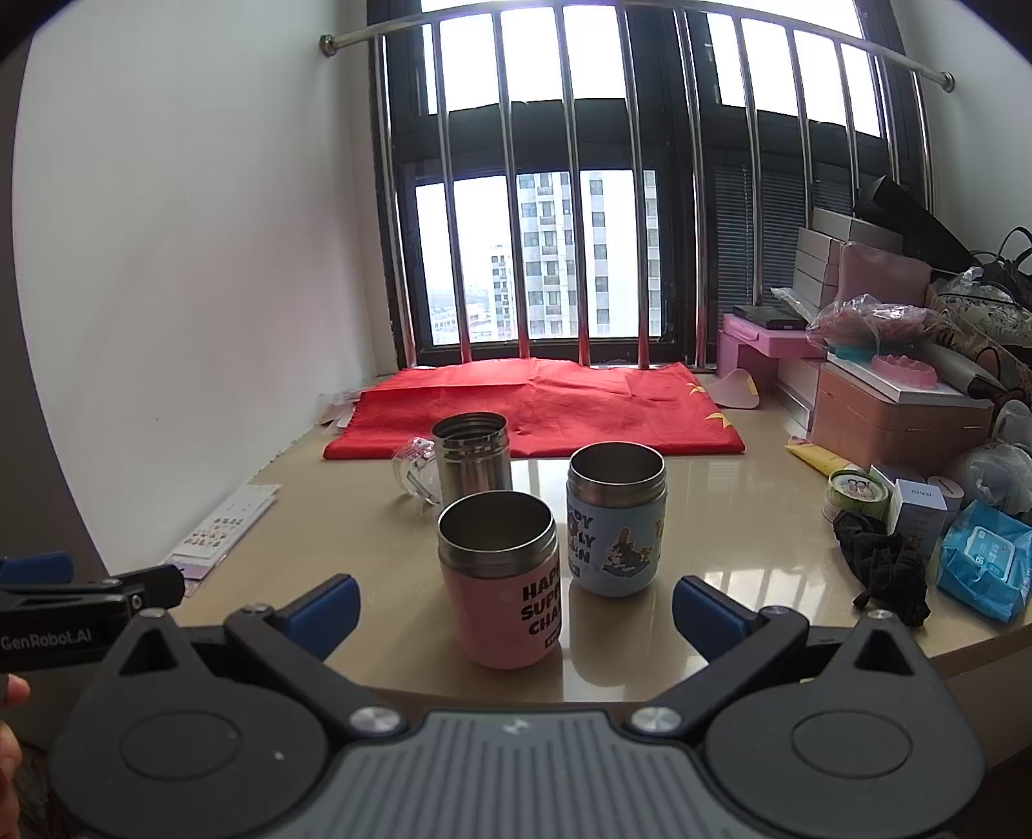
Horizontal direction for moving the black cloth located at (890, 569) to the pink cup located at (492, 592)? (left/right) Left
With fingers that open to 18 cm, is the pink cup located at (492, 592) too wide for the gripper to close around it? Yes or no? No
